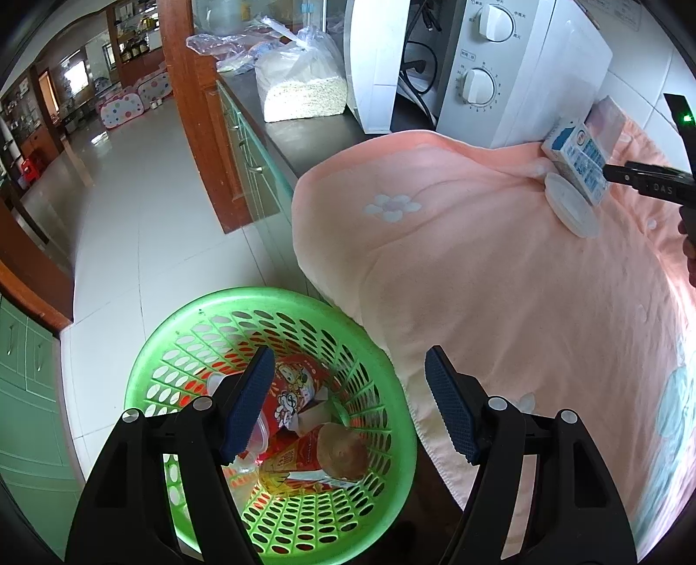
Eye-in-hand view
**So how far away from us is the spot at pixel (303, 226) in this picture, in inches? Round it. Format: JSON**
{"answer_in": 8}

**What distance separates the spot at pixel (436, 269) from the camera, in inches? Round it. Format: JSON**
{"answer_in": 7}

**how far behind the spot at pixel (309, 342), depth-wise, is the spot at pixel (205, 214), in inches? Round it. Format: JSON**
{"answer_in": 32}

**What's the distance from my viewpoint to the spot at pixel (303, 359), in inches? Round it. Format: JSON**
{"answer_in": 11}

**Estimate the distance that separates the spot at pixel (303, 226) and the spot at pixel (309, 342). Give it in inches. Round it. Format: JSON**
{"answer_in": 5}

